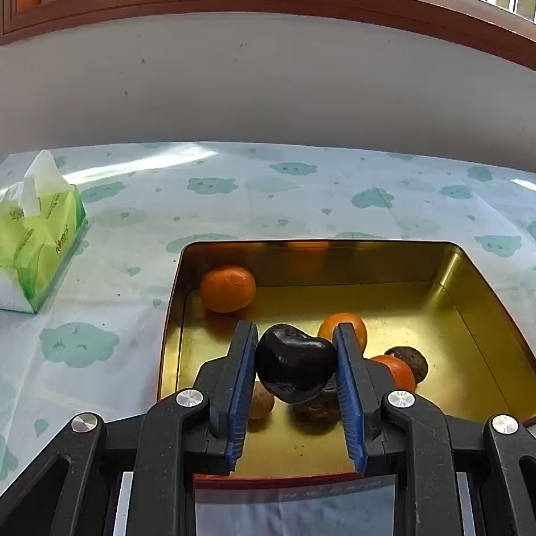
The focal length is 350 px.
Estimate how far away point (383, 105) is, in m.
0.64
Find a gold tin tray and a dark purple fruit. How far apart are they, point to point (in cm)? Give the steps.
Gold tin tray: at (422, 295), depth: about 30.3 cm
Dark purple fruit: at (296, 365), depth: about 10.6 cm
Gap in the image plane: about 11.8 cm
Depth gap = 30.3 - 10.6 = 19.7 cm
Distance = sqrt(gap in the image plane^2 + depth gap^2) = sqrt(11.8^2 + 19.7^2) = 23.0 cm
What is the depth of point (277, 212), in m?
0.40
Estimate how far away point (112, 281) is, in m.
0.28
